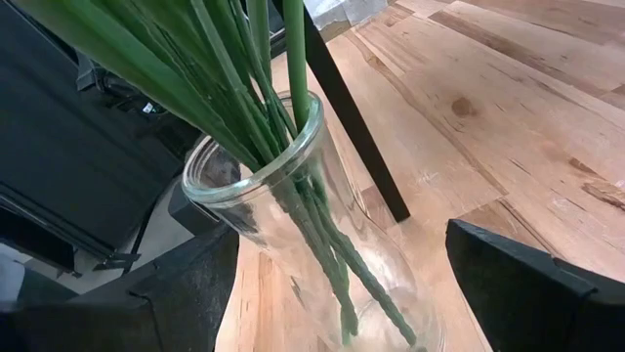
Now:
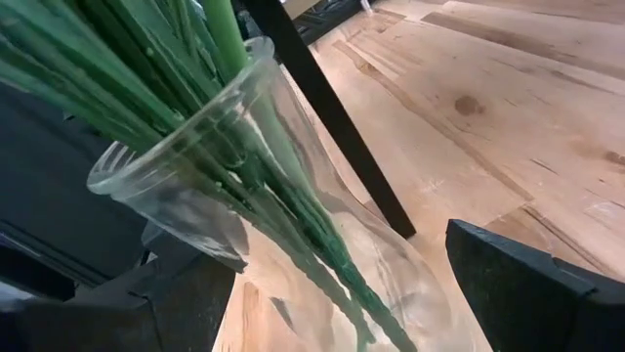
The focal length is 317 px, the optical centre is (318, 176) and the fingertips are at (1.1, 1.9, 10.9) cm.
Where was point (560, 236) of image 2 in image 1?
[524, 224]
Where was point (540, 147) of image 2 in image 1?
[519, 149]
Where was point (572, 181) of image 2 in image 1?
[540, 180]
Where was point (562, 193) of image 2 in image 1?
[531, 190]
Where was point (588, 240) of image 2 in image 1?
[545, 228]
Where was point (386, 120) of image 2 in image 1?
[390, 115]
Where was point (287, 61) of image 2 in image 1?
[314, 64]
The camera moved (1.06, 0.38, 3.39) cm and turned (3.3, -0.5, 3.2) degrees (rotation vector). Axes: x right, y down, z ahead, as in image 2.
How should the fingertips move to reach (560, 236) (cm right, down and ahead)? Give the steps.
In image 1: (524, 224)
Lens distortion: small
With the camera's turn undone = (524, 224) rotated by (-3.3, 0.5, -3.2) degrees = (533, 231)
Parallax in x = 533 - 560 = -27 px
Pixels from centre = 533 - 318 = 215 px
Depth = (focal length × move right - pixels from centre × move ahead) / parallax = (317 × 1.06 - 215 × 3.39) / (-27) = (336.02 - 728.85) / (-27) = -392.83 / (-27) = 14.5 cm
Right of the camera ≈ 11.2 cm
Down from the camera ≈ 2.8 cm
From the fingertips = (right, down, depth) - fingertips = (11.2, 2.8, 14.5) - (1.1, 1.9, 10.9) = (10.1, 0.9, 3.6) cm
Would the fingertips close on that exact spot? no
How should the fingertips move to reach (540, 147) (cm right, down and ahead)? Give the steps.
In image 1: (519, 149)
Lens distortion: small
With the camera's turn undone = (519, 149) rotated by (-3.3, 0.5, -3.2) degrees = (521, 156)
Parallax in x = 521 - 540 = -19 px
Pixels from centre = 521 - 318 = 203 px
Depth = (focal length × move right - pixels from centre × move ahead) / parallax = (317 × 1.06 - 203 × 3.39) / (-19) = (336.02 - 688.17) / (-19) = -352.15 / (-19) = 18.5 cm
Right of the camera = (x - centre x) × depth / focal length = (540 - 318) × 18.5 / 317 = 13.0 cm
Down from the camera = (y - centre y) × depth / focal length = (147 - 176) × 18.5 / 317 = -1.7 cm
From the fingertips = (right, down, depth) - fingertips = (13.0, -1.7, 18.5) - (1.1, 1.9, 10.9) = (11.9, -3.6, 7.6) cm
Would the fingertips close on that exact spot? no
